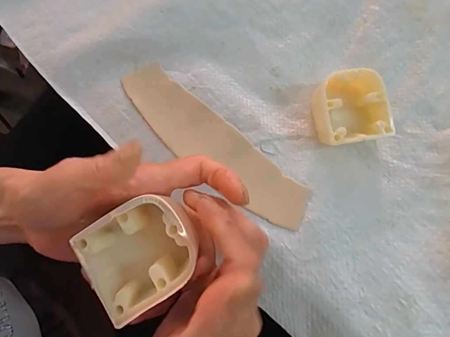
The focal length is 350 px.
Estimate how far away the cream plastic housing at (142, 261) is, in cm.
18.8
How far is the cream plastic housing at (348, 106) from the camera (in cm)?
28.0
